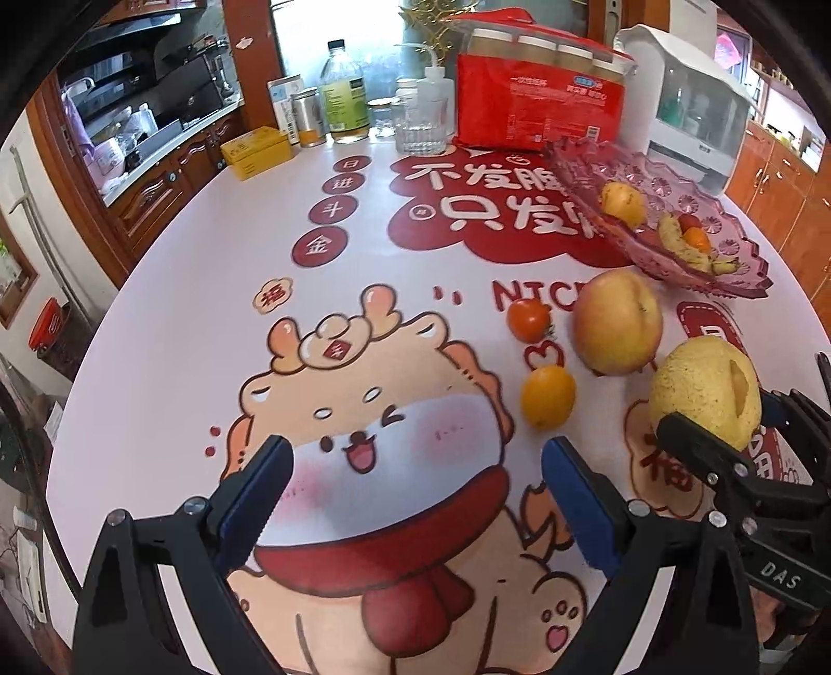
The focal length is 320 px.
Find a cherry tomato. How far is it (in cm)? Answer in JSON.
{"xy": [529, 317], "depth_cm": 19.1}
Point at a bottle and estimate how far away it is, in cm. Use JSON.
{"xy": [347, 99], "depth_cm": 38.8}
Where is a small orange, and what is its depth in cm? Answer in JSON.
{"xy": [549, 390], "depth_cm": 15.6}
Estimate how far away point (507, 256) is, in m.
0.256
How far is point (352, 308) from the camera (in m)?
0.231
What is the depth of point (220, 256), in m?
0.291
